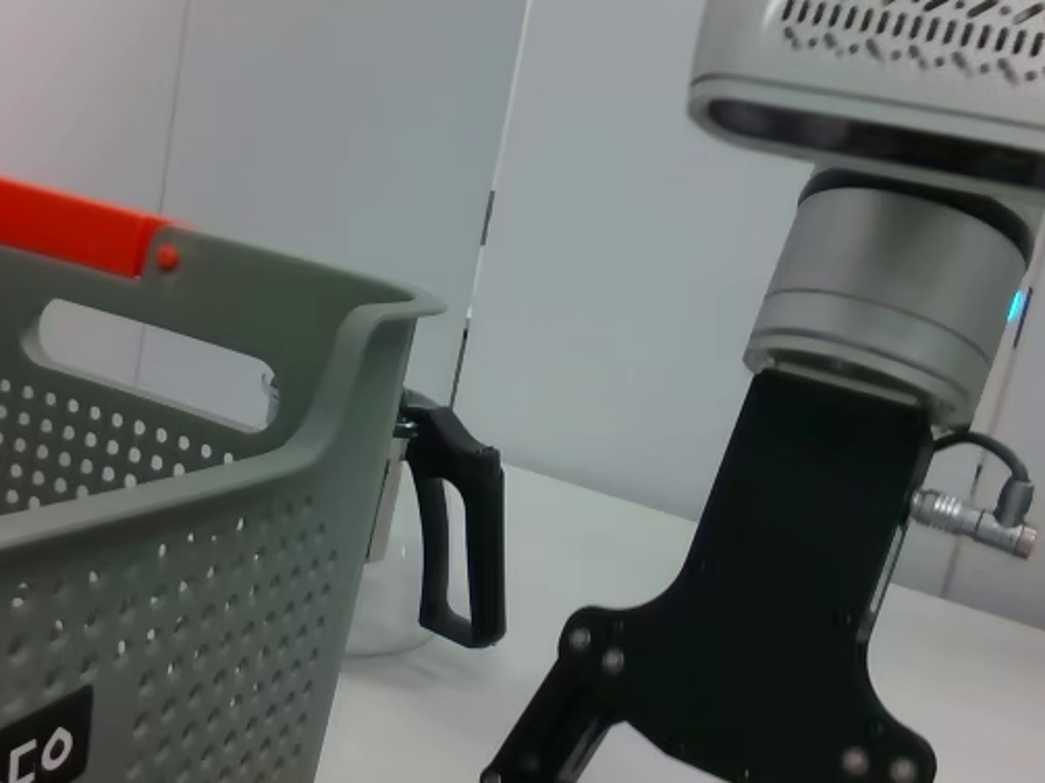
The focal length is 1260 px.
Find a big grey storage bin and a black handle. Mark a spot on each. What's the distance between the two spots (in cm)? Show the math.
Big grey storage bin: at (50, 545), depth ≈ 24.3 cm
Black handle: at (443, 451), depth ≈ 56.0 cm
Offset in the image plane ≈ 6.9 cm
Depth offset = 56.0 − 24.3 = 31.7 cm
Straight-line distance = √(offset in the image plane² + depth offset²) = √(6.9² + 31.7²) = 32.4 cm
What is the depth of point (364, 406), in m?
0.339
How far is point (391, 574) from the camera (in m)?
0.624
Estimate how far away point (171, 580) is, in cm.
28.6
